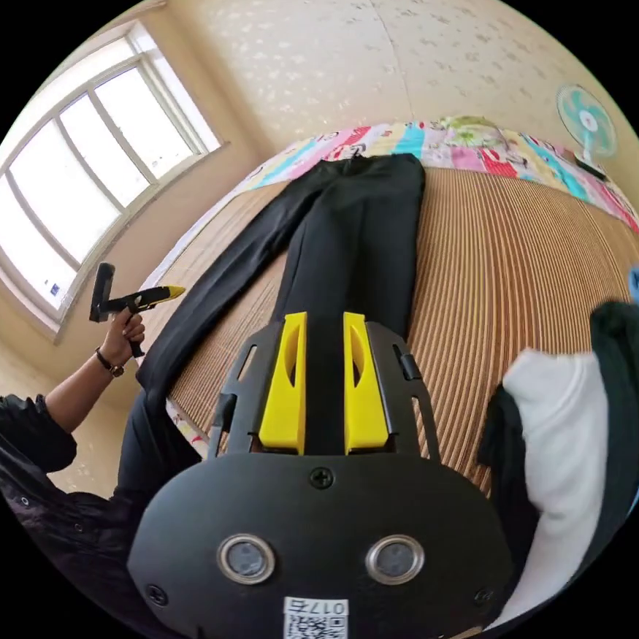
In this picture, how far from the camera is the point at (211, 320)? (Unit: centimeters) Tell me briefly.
The depth at the point at (211, 320) is 29.5 centimeters.

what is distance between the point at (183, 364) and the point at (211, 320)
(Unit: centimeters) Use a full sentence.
The distance from the point at (183, 364) to the point at (211, 320) is 8.6 centimeters.

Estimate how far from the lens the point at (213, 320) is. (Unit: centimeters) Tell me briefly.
The point at (213, 320) sits 29.7 centimeters from the camera.

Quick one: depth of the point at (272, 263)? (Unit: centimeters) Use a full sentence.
The photo places the point at (272, 263) at a depth of 32.8 centimeters.

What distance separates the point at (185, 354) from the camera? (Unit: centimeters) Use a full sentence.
The camera is separated from the point at (185, 354) by 27.7 centimeters.

